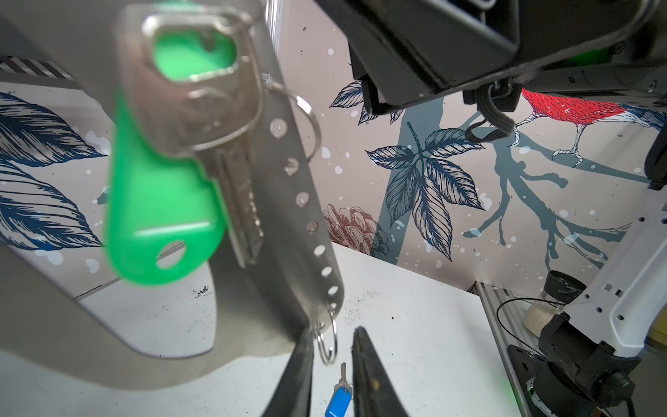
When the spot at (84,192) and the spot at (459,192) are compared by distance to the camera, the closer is the spot at (84,192).
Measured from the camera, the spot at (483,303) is 588 mm away.
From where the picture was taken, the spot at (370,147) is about 658 mm away.
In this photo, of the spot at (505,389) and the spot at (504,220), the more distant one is the spot at (504,220).
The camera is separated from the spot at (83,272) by 421 mm.
